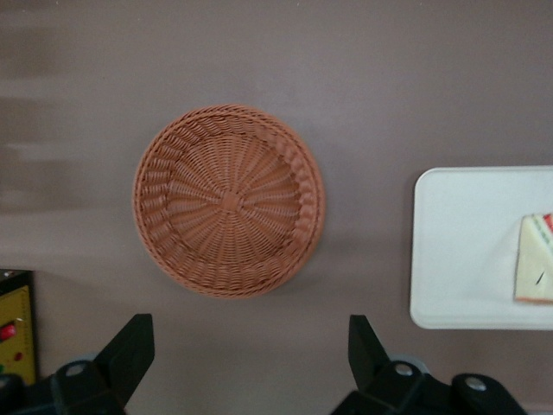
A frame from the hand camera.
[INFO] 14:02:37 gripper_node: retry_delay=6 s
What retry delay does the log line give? 6 s
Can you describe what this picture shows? A round woven basket sits on a grey surface near a white tray holding a wedge-shaped item, with black gripper fingers along the bottom edge and part of a yellow and black object at the left.
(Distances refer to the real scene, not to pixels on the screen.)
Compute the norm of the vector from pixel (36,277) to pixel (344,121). 23.6 inches.
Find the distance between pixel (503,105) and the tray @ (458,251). 9.3 inches.
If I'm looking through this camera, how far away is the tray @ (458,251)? 21.5 inches.
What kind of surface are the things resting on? A plain grey surface
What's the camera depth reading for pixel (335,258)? 22.1 inches.
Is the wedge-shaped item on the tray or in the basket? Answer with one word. Tray
